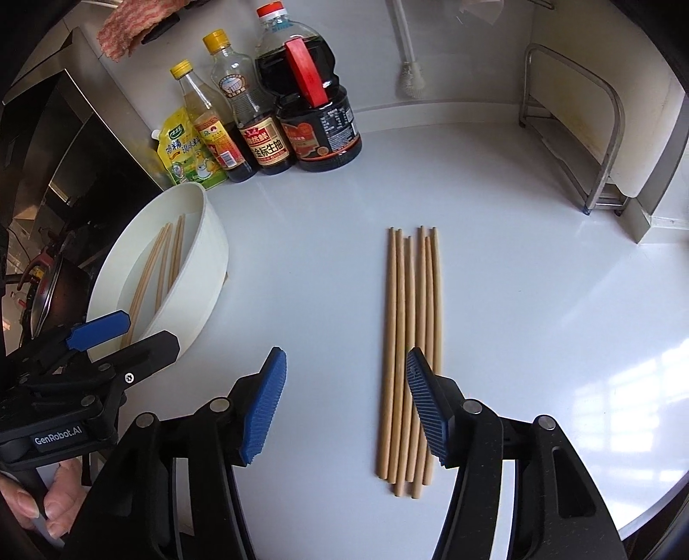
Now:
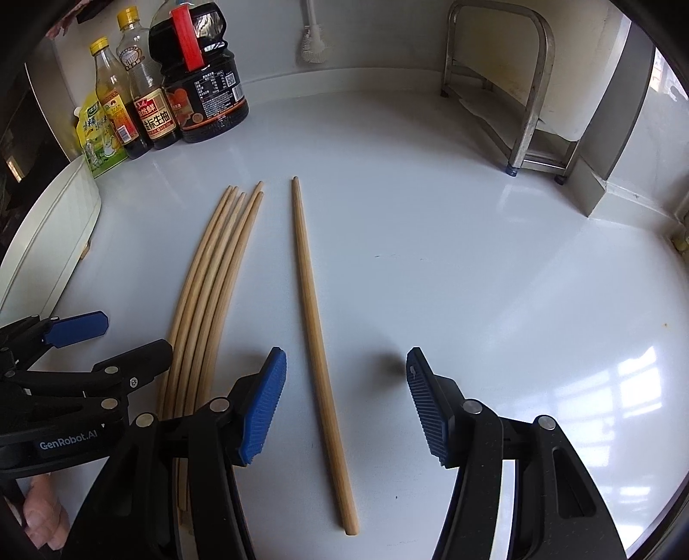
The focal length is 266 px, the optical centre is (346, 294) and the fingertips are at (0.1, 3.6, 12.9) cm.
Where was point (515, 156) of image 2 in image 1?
[591, 201]
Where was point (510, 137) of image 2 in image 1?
[585, 182]
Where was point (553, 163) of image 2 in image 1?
[614, 202]
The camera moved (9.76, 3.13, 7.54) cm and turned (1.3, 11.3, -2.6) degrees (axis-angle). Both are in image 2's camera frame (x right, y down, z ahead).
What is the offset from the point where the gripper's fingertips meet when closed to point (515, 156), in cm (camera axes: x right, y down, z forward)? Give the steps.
Same point in image 1: (591, 201)
Lens distortion: significant, but it mostly cancels in the depth
With the camera's turn undone = (591, 201) rotated by (-1.3, -11.3, 2.6) degrees = (510, 229)
Shift in y = 229 − 156 = 73 px
Pixels from centre = 229 − 294 = -65 px
Depth = (focal length × move down − pixels from centre × move ahead) ÷ shift = (266 × 3.13 − (-65) × 7.54) ÷ 73 = (832.58 − (-490.1)) ÷ 73 = 1322.68 ÷ 73 = 18.1 cm
Right of the camera ≈ 15.4 cm
Down from the camera ≈ -12.5 cm
From the fingertips = (right, down, depth) − fingertips = (15.4, -12.5, 18.1) − (0.1, 3.6, 12.9) = (15.3, -16.1, 5.2) cm
If I closed now, would that point be between the fingertips? no
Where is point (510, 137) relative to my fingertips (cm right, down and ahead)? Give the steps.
Same point in image 1: (585, 182)
Lens distortion: significant, but it mostly cancels in the depth
With the camera's turn undone = (585, 182) rotated by (-1.3, -11.3, 2.6) degrees = (506, 212)
Shift in y = 212 − 137 = 75 px
Pixels from centre = 212 − 294 = -82 px
Depth = (focal length × move down − pixels from centre × move ahead) ÷ shift = (266 × 3.13 − (-82) × 7.54) ÷ 75 = (832.58 − (-618.28)) ÷ 75 = 1450.86 ÷ 75 = 19.3 cm
Right of the camera ≈ 16.4 cm
Down from the camera ≈ -15.6 cm
From the fingertips = (right, down, depth) − fingertips = (16.4, -15.6, 19.3) − (0.1, 3.6, 12.9) = (16.3, -19.2, 6.4) cm
If I closed now, would that point be between the fingertips? no
